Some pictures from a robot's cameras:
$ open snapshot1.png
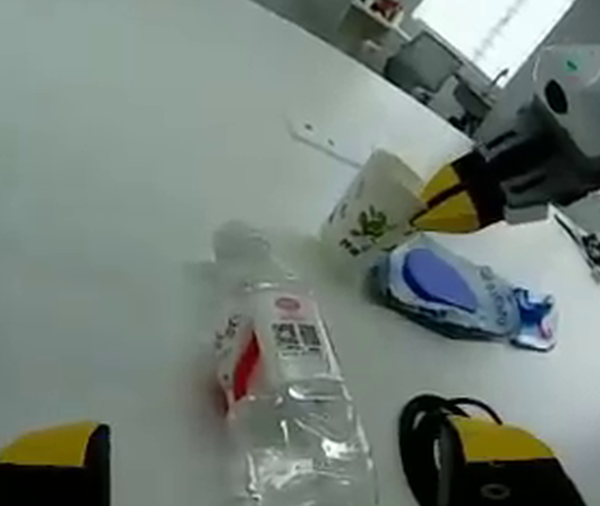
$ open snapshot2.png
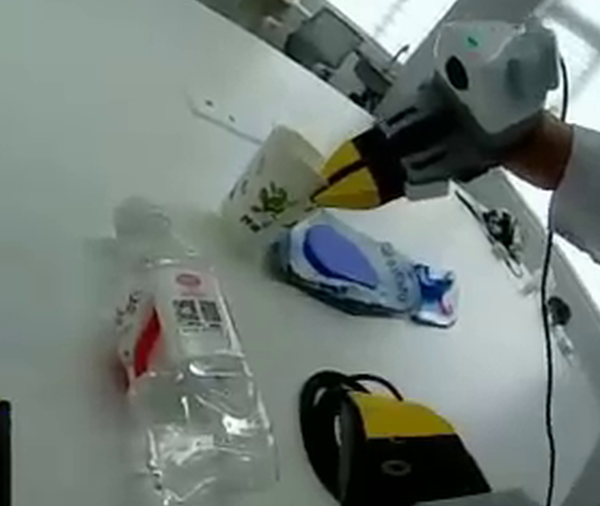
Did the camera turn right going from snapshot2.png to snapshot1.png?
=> no
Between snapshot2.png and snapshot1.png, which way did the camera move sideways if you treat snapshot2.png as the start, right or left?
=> left
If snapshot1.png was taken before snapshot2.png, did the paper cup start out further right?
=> yes
